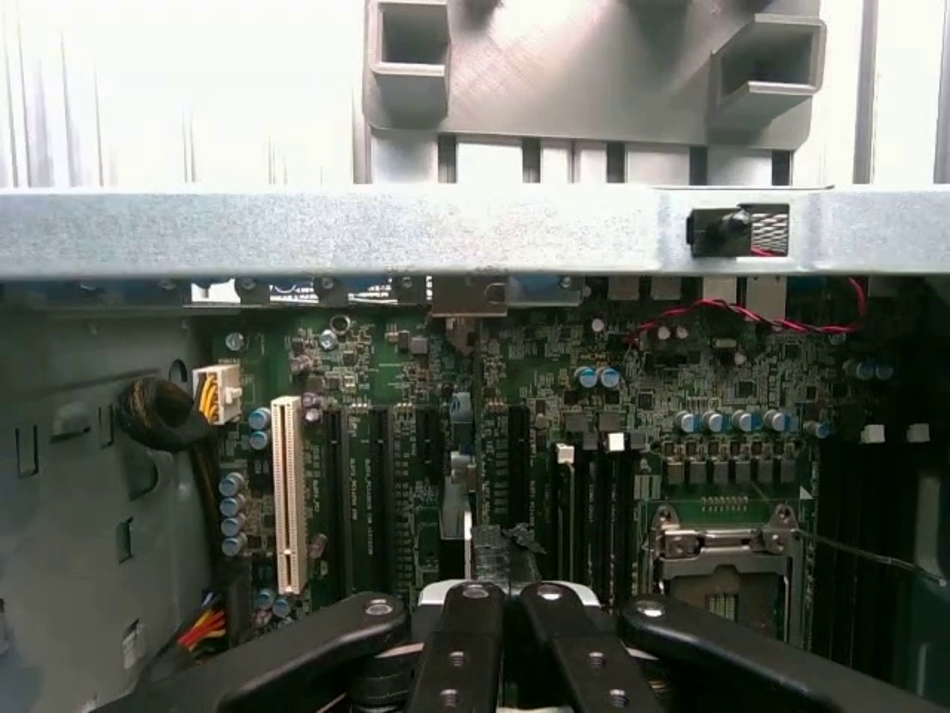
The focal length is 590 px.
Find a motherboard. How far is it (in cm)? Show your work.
Location: (634, 437)
Endpoints: (221, 444), (817, 464)
Span in the image = √((817 − 221)² + (464 − 444)²) = 596 px
Physical span ≈ 27.3 cm
Distance from the camera = focal length × physical span ÷ span in the image = 590 × 27.3 ÷ 596 = 27.0 cm
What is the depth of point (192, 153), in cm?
26.9
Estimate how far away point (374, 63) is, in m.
0.23
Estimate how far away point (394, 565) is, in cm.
26.7
